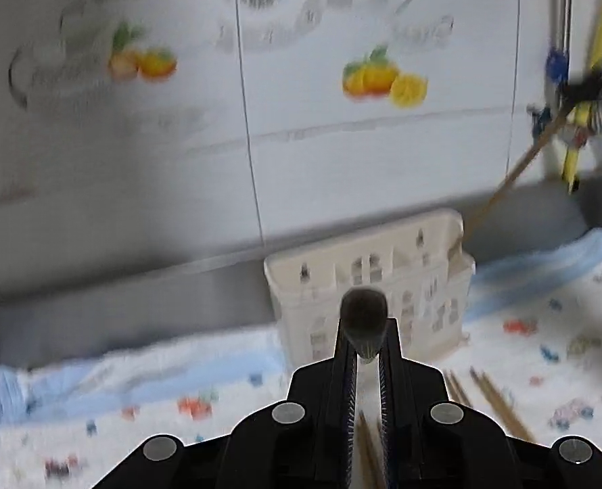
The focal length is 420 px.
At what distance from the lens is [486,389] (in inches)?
14.64

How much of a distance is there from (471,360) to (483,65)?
33.8cm

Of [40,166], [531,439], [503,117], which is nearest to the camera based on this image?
[531,439]

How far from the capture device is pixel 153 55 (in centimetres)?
33.7

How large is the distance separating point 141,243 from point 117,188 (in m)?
0.065

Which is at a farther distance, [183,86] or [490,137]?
[490,137]

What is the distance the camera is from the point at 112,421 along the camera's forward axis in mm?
383

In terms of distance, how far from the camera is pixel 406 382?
90 millimetres

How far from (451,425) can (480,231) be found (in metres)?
0.488

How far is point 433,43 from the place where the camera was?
0.395 m

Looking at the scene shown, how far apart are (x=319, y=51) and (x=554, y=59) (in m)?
0.300

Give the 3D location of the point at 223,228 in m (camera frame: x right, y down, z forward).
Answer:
(-0.083, -0.016, 0.440)

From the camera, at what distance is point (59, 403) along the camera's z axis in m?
0.401

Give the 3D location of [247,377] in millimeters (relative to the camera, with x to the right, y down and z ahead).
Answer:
(-60, 141, 430)

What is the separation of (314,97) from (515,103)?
264 mm

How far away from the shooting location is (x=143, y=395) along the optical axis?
414 millimetres

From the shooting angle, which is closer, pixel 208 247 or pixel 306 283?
pixel 306 283

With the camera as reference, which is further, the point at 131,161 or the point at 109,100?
the point at 131,161

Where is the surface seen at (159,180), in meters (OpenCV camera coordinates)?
(-0.142, -0.061, 0.397)

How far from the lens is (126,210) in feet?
1.314

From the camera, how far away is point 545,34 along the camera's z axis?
1.360 ft

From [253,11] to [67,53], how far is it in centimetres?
18.0

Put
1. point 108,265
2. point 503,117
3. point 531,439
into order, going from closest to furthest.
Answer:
point 531,439 < point 108,265 < point 503,117
